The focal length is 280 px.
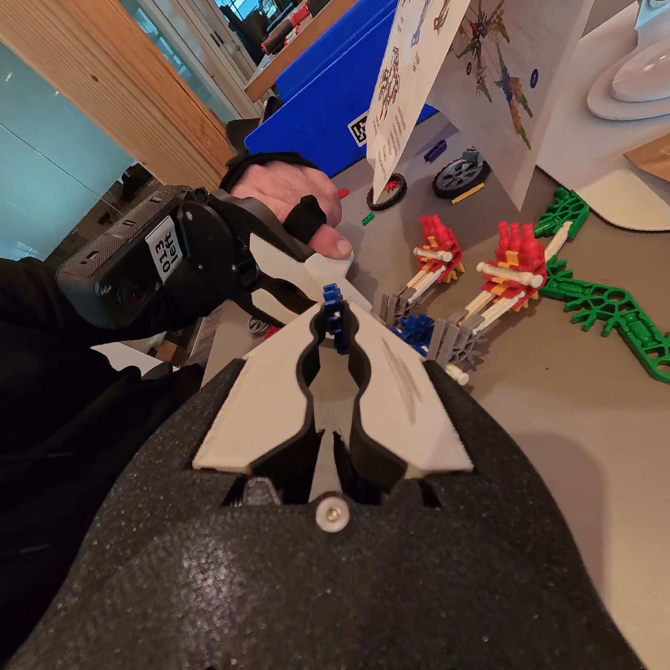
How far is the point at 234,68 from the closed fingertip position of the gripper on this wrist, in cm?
558.9

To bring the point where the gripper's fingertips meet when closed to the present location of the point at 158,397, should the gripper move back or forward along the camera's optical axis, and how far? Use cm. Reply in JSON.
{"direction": "forward", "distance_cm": 25.1}

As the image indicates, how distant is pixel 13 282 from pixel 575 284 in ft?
1.67

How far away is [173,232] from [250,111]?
16.749ft

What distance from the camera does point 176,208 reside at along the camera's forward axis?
0.20 m

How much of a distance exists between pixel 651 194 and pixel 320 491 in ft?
0.84

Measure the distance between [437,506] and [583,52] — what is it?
0.38 metres

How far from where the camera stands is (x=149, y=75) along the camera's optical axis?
0.62m

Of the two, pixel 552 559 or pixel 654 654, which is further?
pixel 654 654

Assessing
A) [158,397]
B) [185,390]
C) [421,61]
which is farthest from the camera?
[185,390]

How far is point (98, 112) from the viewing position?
0.64 m

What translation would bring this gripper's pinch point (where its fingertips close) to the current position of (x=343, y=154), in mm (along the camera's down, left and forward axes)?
(-224, -10, 220)

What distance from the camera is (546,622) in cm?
4.0

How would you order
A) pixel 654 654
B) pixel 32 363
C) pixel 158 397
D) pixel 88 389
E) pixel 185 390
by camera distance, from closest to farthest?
1. pixel 654 654
2. pixel 32 363
3. pixel 88 389
4. pixel 158 397
5. pixel 185 390

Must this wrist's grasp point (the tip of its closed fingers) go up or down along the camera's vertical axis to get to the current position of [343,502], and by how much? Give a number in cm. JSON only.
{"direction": "down", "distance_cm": 4.8}

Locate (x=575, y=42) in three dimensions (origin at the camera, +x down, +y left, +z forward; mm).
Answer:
(-112, -92, 107)

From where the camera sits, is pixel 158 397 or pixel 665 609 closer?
pixel 665 609

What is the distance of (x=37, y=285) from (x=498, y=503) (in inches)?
18.42

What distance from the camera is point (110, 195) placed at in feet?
7.97

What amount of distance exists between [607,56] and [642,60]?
0.04 m

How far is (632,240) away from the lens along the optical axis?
5.98 inches

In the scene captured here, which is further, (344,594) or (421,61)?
(421,61)

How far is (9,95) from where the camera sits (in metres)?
1.64

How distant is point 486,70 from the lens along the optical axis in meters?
0.17

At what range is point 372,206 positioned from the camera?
299 millimetres

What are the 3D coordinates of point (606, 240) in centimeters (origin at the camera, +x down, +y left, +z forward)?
(-5.4, -15.4, 15.9)

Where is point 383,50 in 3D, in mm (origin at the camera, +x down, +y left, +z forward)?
(-283, -48, 280)
